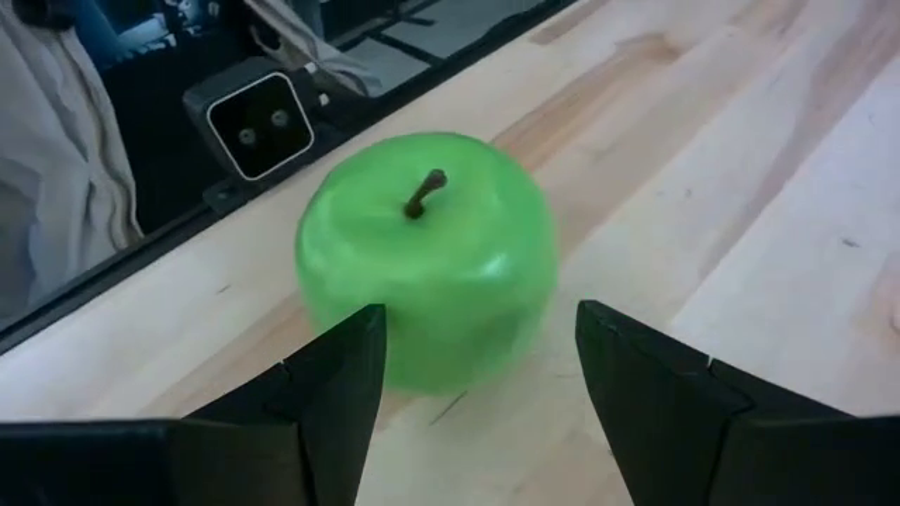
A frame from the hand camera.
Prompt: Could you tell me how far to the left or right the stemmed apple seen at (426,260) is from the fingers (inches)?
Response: 0.6 in to the left

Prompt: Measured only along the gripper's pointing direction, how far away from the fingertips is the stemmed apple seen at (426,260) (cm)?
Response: 1.0 cm

